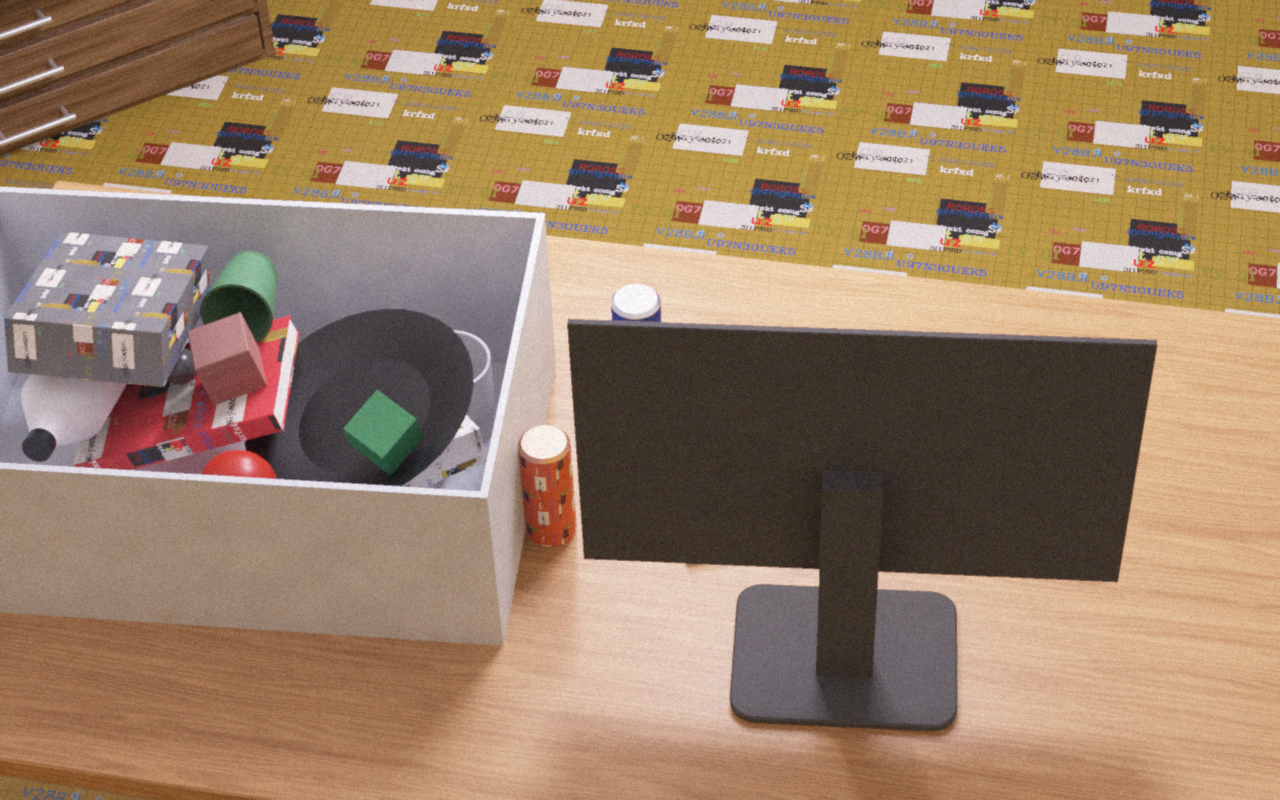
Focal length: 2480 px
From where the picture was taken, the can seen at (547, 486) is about 2.48 m away.
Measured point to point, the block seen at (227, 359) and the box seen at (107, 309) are 0.13 m apart.
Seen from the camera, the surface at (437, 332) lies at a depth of 2.55 m.
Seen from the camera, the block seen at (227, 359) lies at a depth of 2.48 m.
